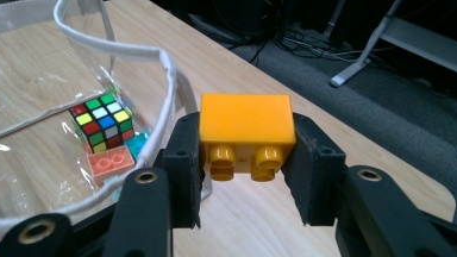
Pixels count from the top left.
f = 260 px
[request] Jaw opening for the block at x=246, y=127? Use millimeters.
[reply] roughly 30 mm
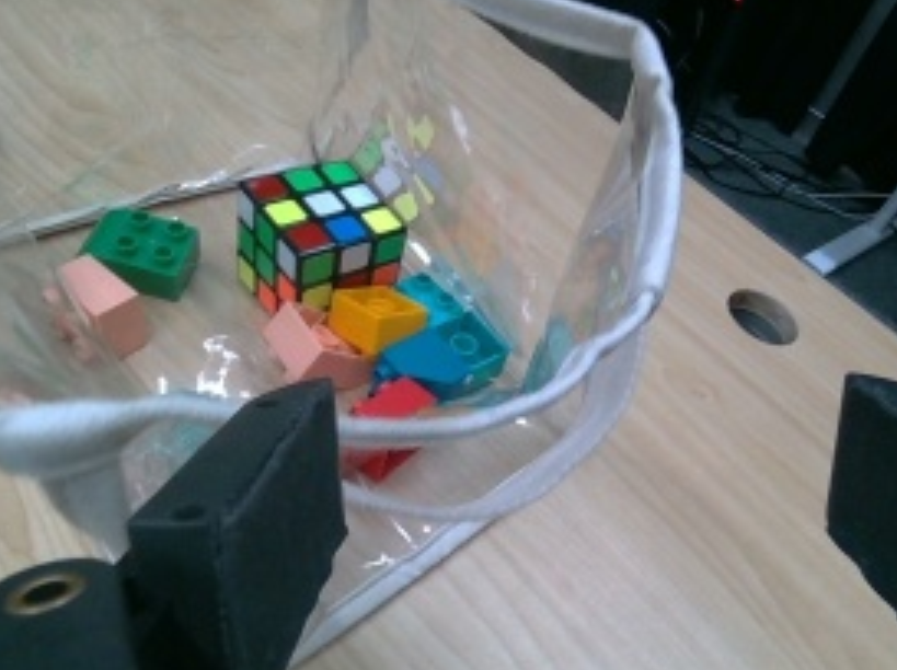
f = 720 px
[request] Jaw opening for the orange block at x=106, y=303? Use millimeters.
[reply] roughly 22 mm
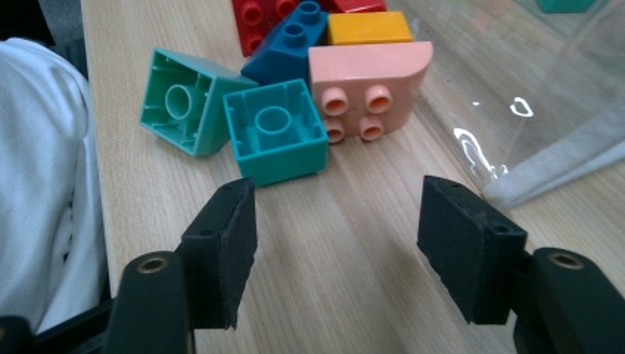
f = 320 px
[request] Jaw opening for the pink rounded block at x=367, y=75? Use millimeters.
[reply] roughly 40 mm
